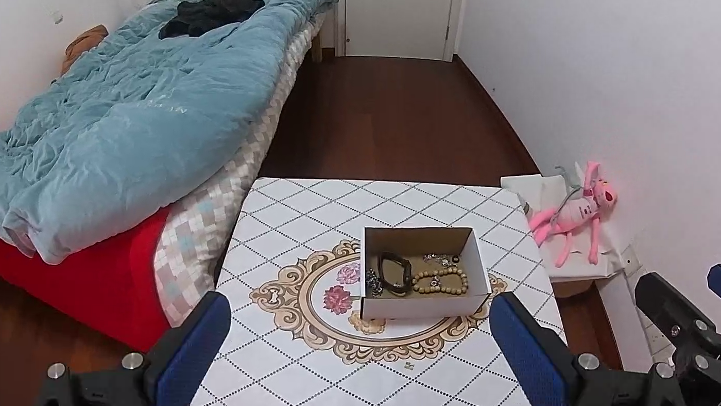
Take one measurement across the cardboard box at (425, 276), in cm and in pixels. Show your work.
Actual size ≈ 13.6 cm
Edge pixels: (425, 227), (426, 318)
Size in the image = sqrt((426 - 425)^2 + (318 - 227)^2) = 91 px
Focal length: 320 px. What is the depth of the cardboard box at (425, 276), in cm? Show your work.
Distance = focal length * actual size / size in the image = 320 * 13.6 / 91 = 47.8 cm
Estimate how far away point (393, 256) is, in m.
0.495
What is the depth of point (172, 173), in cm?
48.0
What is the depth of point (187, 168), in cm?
50.7
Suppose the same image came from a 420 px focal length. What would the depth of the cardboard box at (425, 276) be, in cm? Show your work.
Distance = focal length * actual size / size in the image = 420 * 13.6 / 91 = 62.8 cm
